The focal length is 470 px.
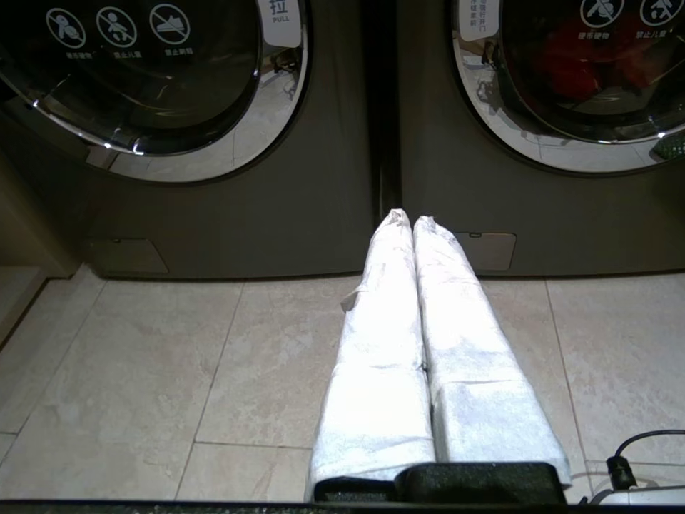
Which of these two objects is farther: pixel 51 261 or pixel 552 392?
pixel 51 261

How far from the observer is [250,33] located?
687 millimetres

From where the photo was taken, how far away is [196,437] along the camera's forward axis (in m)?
0.883

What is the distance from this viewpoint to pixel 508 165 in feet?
2.630

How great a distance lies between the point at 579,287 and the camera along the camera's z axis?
0.996 m

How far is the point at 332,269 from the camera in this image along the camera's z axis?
3.506 feet

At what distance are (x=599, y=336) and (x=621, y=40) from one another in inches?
21.80

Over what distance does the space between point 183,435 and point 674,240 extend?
103.8 centimetres

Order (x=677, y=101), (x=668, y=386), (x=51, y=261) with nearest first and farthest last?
(x=677, y=101) < (x=668, y=386) < (x=51, y=261)

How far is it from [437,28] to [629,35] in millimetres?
270

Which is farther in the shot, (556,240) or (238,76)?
(556,240)

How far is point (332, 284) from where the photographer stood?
1086 mm

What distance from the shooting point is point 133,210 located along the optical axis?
0.956 m

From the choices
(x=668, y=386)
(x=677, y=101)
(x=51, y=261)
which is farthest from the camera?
(x=51, y=261)

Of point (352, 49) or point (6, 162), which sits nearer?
point (352, 49)

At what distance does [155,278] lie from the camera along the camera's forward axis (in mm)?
1157

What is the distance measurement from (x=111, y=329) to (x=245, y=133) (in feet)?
1.909

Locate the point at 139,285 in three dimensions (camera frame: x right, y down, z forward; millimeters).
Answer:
(-491, 70, 1150)

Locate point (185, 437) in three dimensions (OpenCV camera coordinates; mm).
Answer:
(-295, 338, 885)

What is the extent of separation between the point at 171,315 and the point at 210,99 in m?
0.526

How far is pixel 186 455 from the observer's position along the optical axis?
0.862 meters

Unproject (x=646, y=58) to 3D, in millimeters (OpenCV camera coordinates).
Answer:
(442, -289, 656)

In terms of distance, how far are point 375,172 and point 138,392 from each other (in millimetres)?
649
